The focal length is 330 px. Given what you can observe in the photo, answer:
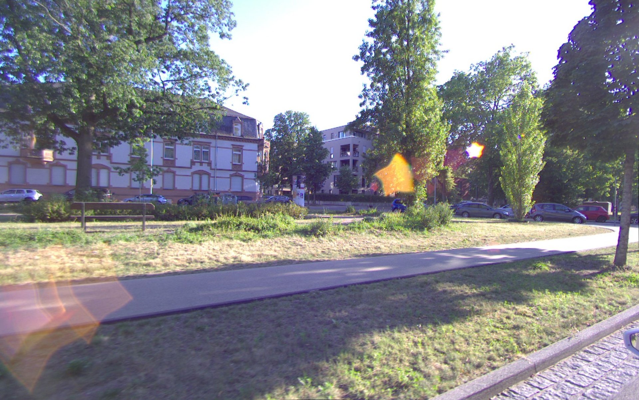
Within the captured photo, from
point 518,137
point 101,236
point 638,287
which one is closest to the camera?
point 638,287

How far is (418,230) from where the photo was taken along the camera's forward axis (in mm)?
12489

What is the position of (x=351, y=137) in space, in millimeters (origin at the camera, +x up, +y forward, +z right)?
(12197, 64420, 5824)

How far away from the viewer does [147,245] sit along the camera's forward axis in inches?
282

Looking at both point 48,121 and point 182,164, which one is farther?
point 182,164

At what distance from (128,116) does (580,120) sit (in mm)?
27893

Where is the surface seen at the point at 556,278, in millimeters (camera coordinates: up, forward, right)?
(-1401, 6298, 4517)

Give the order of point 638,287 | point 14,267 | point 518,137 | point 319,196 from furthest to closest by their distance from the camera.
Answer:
point 319,196, point 518,137, point 638,287, point 14,267

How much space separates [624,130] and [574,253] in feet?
14.2

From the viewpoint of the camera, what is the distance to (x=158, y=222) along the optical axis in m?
12.4

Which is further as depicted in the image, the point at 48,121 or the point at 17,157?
the point at 17,157

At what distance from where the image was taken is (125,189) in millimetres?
40696

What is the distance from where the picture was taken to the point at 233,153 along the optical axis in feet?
155

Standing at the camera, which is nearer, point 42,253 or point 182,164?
point 42,253

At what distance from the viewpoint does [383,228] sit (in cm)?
1190

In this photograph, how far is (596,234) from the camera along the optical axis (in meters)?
14.4

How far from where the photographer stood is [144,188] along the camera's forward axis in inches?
1640

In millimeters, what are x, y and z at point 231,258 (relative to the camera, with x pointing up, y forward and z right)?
(-1149, 7037, -1945)

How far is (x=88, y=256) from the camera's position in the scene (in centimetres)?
631

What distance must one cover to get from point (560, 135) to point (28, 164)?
4768 cm

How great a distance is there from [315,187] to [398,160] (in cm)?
3654

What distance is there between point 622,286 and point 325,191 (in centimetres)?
5737

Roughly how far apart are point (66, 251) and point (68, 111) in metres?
22.0
